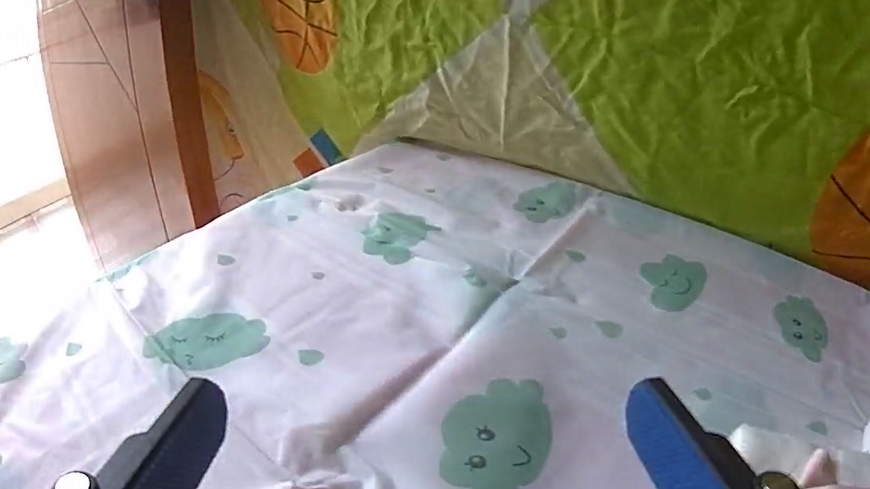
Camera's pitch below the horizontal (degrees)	32
